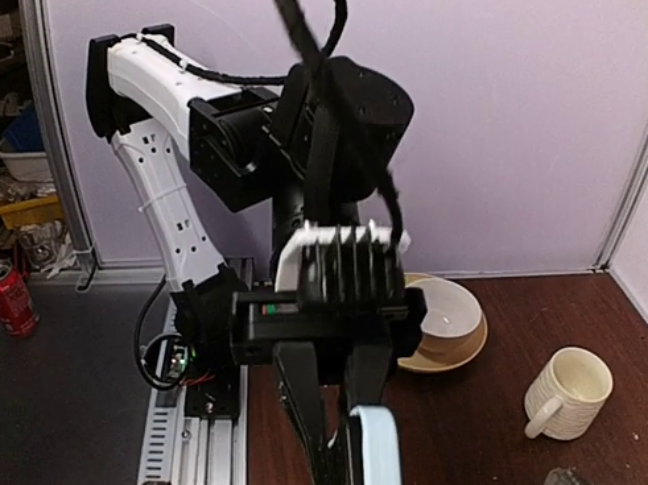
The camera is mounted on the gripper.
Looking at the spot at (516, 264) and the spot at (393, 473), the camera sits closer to the spot at (393, 473).
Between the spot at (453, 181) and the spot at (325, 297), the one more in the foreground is the spot at (325, 297).
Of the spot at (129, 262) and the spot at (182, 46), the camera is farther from the spot at (129, 262).
